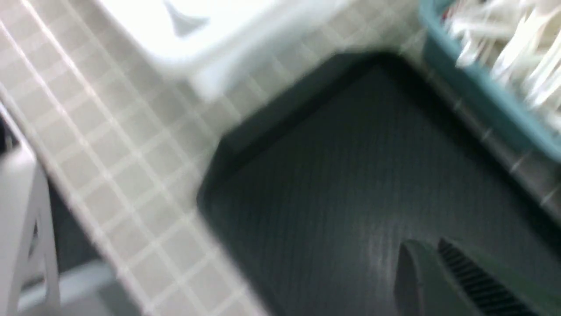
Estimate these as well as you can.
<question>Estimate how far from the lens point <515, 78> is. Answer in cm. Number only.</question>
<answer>40.8</answer>
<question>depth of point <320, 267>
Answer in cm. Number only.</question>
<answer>42.7</answer>
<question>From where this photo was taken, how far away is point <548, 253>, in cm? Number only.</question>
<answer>43.9</answer>
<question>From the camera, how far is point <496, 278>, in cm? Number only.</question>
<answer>8.8</answer>
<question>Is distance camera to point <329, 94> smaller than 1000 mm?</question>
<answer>yep</answer>
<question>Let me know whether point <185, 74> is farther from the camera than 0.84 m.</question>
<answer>nope</answer>
